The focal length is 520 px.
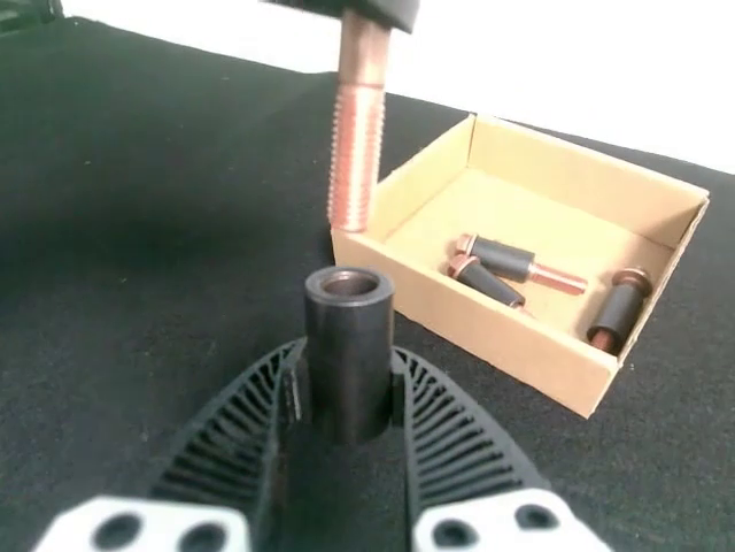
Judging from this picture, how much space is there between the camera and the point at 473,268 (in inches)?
11.52

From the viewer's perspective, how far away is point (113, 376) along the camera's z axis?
0.27m

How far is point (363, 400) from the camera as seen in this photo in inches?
4.72

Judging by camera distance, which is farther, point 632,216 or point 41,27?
point 41,27

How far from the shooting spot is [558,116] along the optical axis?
1.349ft

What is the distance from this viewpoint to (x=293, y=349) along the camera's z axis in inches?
4.91

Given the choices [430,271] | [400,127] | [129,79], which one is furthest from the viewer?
[129,79]

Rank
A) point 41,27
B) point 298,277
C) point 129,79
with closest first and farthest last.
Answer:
point 298,277, point 129,79, point 41,27

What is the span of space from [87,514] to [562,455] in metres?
0.21

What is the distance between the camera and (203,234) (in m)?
0.36

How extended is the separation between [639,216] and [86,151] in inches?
16.61

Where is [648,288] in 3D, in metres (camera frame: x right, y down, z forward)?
(0.157, 0.011, 0.288)

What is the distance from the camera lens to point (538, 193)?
0.36 metres

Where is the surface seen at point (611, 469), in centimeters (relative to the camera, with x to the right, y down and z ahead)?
(11.0, 8.9, 23.1)

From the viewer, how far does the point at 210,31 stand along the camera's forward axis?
522 mm

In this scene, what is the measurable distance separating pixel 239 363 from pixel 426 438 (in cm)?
19.7

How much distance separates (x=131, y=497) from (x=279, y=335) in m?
0.21

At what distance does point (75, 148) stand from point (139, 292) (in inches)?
7.86

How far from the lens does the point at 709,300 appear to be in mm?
301

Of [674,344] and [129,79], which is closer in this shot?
[674,344]

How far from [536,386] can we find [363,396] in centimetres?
16.8

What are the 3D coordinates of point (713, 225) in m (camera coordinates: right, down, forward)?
(0.234, -0.028, 0.348)

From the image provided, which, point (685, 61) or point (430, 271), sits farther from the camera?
point (685, 61)
